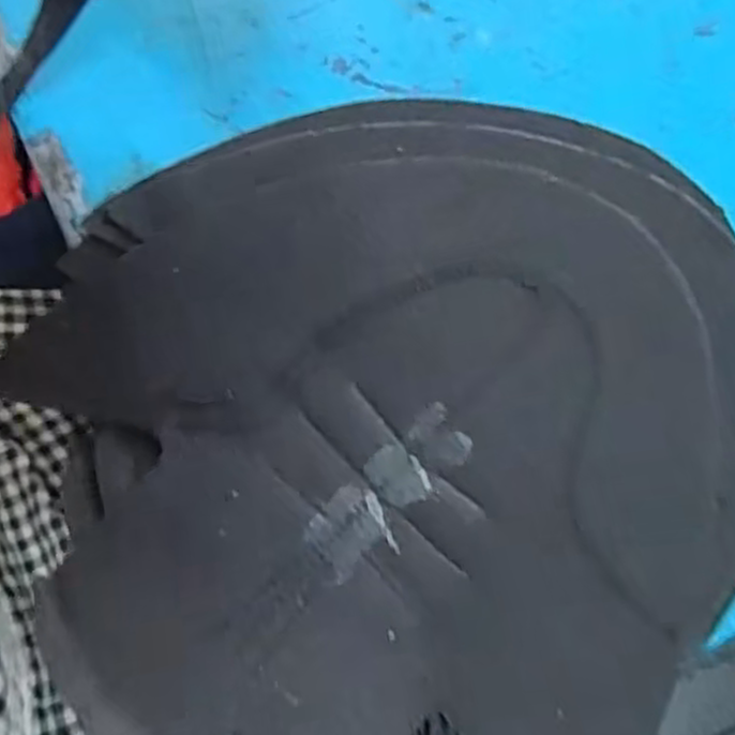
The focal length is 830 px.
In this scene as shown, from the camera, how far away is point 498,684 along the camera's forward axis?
0.695 ft

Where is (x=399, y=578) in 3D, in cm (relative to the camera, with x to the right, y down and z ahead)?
(0.7, 5.1, 21.0)

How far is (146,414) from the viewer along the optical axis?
21.1cm

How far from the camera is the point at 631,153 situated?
0.244 meters

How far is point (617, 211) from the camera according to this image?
237 millimetres

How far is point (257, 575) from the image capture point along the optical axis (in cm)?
19.9

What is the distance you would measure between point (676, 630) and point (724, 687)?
7.6 centimetres

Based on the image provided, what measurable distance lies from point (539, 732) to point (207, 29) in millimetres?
262

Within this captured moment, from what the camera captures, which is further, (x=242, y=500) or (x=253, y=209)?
(x=253, y=209)

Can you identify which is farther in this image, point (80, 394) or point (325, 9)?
point (325, 9)

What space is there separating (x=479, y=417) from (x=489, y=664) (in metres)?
0.061

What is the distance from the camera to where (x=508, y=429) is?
223 millimetres

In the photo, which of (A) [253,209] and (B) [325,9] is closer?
(A) [253,209]

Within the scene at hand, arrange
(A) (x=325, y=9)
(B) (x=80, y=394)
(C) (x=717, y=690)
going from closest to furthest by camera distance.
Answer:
(B) (x=80, y=394)
(C) (x=717, y=690)
(A) (x=325, y=9)

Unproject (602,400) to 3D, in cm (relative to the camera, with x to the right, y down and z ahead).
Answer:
(6.2, 0.8, 22.8)

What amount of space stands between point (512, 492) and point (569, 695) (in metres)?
0.051

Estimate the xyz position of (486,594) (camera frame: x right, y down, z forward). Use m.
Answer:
(0.029, 0.056, 0.215)

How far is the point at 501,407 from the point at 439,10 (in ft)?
0.570

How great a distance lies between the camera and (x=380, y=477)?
0.213 meters

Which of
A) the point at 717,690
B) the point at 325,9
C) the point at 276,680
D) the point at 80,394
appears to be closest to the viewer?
the point at 276,680

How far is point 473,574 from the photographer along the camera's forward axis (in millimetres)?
215

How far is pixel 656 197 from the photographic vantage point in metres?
0.239

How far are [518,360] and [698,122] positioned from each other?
0.146 metres
